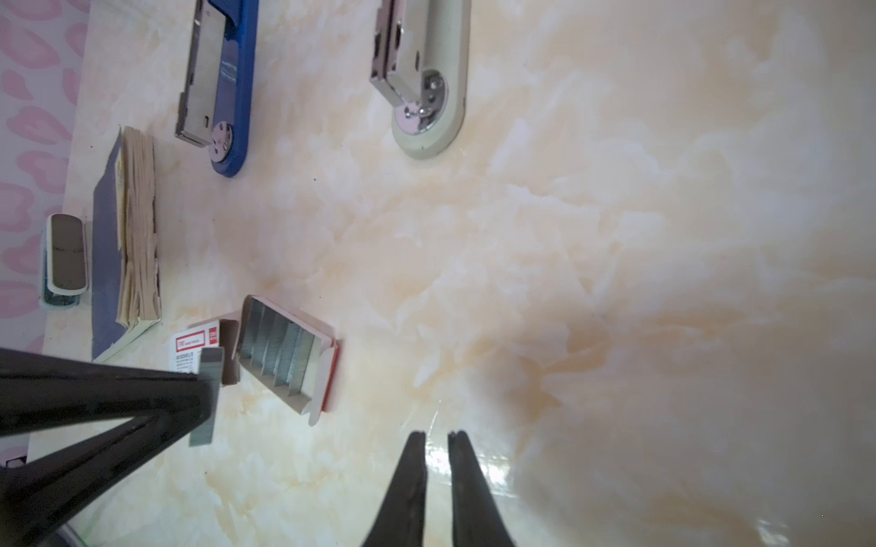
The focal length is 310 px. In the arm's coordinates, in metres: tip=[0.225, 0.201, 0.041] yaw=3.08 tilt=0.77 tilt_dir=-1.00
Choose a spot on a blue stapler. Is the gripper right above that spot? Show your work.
Blue stapler: at (217, 94)
Going straight down, the gripper lands at: (475, 416)
Error right in the image ≈ -0.186 m
Error up in the image ≈ 0.188 m
Image right, in the arm's axes = (cos(yaw), sin(yaw)) = (cos(3.08), sin(3.08)) = (-0.998, 0.062)
Image up, in the arm's axes = (-sin(yaw), cos(yaw)) = (-0.062, -0.998)
Move = error right · image right + error up · image up = -0.186 · (-0.998, 0.062) + 0.188 · (-0.062, -0.998) = (0.174, -0.199) m
Goal = tip + move = (0.225, 0.201) + (0.174, -0.199) = (0.399, 0.002) m
Length of the move = √(0.174² + (-0.199)²) = 0.264 m
Lined up (within 0.02 m)? 0.264 ≥ 0.02, so no
